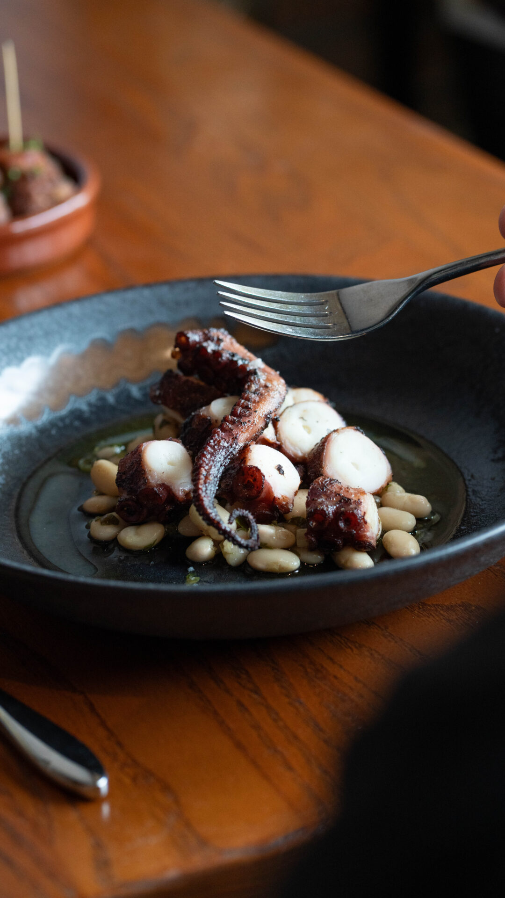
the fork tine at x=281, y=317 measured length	4.8 cm
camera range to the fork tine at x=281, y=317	54.0 cm
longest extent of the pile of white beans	12.9 cm
